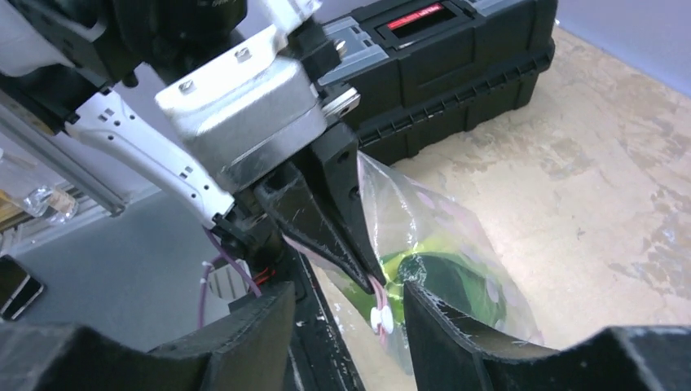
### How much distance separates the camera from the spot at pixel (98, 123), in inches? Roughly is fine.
About 15 inches

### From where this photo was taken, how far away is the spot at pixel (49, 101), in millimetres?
About 373 millimetres

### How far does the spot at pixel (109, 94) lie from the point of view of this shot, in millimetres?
About 406 millimetres

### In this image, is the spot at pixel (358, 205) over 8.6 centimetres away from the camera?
Yes

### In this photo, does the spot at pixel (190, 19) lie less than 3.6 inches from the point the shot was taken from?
No

